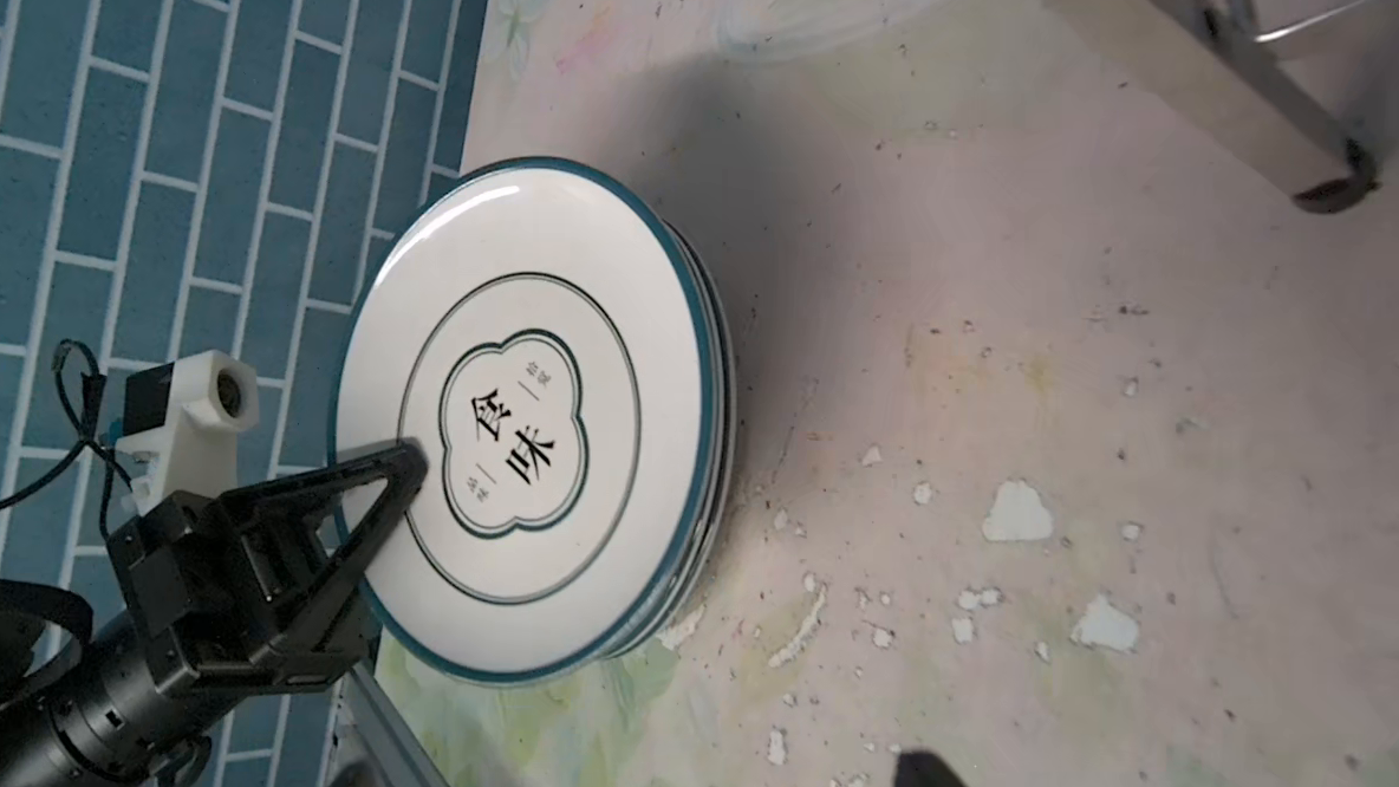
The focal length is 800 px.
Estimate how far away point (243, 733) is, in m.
0.620
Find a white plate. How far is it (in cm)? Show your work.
Position in the image: (533, 355)
Edges: (469, 177), (591, 656)
Size in the image = √((591 − 469)² + (656 − 177)²) = 494 px
Actual size ≈ 17.8 cm
Depth = focal length × actual size ÷ size in the image = 800 × 17.8 ÷ 494 = 28.8 cm
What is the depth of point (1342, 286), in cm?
18.5
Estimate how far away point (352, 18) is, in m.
0.625
